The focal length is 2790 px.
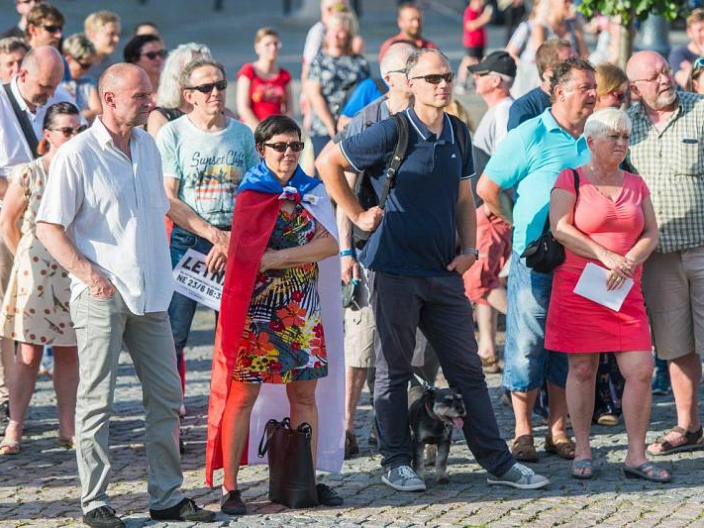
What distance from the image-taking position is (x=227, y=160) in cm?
1444

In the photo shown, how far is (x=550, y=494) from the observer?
13.1 meters

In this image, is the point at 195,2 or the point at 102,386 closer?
the point at 102,386

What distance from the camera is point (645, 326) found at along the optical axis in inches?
534

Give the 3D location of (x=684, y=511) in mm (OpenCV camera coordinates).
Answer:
(1490, 1108, 12484)

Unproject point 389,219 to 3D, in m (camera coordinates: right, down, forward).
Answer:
(0.17, -0.21, 12.88)

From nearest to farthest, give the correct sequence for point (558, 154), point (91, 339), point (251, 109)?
point (91, 339)
point (558, 154)
point (251, 109)

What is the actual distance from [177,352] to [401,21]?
11725 millimetres

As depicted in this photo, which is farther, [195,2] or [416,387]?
[195,2]

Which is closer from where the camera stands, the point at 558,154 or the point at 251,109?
the point at 558,154

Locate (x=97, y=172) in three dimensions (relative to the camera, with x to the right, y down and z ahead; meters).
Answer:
(-1.06, -0.38, 11.63)

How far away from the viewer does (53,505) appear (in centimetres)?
1277

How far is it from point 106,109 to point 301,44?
44.9 m

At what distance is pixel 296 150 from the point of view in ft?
40.8

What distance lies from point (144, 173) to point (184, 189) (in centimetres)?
251

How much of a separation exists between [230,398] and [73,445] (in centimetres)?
256

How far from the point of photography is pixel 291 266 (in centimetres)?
1241

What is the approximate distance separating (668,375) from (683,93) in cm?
340

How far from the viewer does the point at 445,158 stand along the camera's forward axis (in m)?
12.9

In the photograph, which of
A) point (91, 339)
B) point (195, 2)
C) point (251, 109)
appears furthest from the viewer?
point (195, 2)

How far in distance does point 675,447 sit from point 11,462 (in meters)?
3.46

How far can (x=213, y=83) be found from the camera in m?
14.2

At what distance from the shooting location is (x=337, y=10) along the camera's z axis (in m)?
25.0
